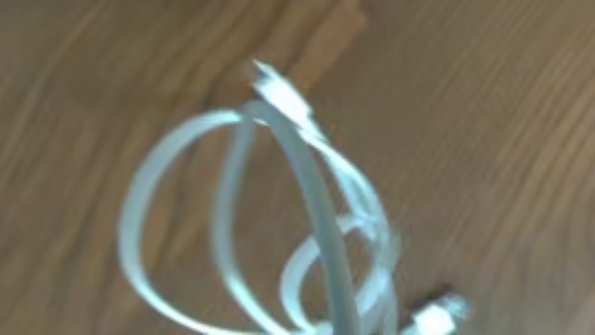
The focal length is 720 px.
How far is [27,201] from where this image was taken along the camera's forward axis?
0.38 m

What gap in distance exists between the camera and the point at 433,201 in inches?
14.73

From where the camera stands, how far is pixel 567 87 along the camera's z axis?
38.0 centimetres

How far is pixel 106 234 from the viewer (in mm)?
379

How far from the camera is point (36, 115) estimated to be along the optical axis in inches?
15.41

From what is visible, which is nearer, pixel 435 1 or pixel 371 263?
pixel 371 263

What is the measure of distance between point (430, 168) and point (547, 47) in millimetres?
94

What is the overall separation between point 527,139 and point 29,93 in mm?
269

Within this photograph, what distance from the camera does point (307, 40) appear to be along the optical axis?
0.39 metres

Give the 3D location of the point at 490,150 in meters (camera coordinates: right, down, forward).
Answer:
(0.103, -0.009, 0.377)

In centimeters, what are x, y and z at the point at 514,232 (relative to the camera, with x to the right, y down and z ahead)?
(11.4, 3.4, 36.9)

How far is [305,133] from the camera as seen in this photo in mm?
381

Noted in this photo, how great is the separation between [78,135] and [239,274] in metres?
0.11

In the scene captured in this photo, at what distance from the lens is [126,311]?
37.3cm

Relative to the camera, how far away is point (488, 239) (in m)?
0.37

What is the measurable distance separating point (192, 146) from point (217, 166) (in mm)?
17

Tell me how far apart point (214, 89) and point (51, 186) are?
0.10m

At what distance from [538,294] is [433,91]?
0.394 ft

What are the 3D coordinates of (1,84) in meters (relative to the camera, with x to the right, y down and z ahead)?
(-0.160, -0.045, 0.395)
